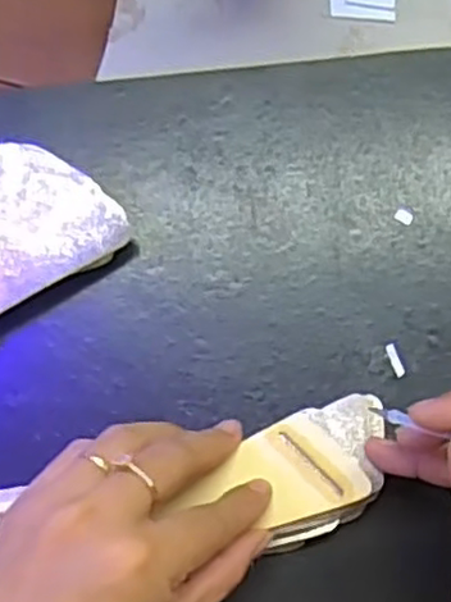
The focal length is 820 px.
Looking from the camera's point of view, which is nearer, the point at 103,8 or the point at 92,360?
the point at 92,360

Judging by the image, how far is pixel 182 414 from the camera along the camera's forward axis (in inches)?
14.08

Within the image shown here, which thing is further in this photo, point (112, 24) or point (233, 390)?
point (112, 24)

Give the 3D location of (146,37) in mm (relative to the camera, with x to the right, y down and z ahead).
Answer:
(-37, -127, 419)

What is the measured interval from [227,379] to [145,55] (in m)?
0.168

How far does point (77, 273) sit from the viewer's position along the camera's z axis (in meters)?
0.359

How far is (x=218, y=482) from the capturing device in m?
0.325

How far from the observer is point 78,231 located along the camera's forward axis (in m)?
0.358

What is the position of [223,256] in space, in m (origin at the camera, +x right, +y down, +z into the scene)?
(0.000, -0.019, 0.374)

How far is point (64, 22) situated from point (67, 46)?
0.038ft

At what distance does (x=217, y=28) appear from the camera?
0.420 meters

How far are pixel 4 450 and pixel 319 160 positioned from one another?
0.190m

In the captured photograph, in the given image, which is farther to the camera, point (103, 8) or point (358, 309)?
point (103, 8)

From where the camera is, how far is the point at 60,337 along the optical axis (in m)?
0.364

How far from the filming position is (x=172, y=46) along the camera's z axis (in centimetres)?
41.9

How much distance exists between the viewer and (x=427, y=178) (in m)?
0.380

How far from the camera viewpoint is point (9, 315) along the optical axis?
0.361 meters

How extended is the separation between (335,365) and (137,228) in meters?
0.108

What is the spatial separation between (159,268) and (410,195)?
0.394 feet

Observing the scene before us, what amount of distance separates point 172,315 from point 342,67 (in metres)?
0.141

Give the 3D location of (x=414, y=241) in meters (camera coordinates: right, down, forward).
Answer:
(0.087, -0.027, 0.374)
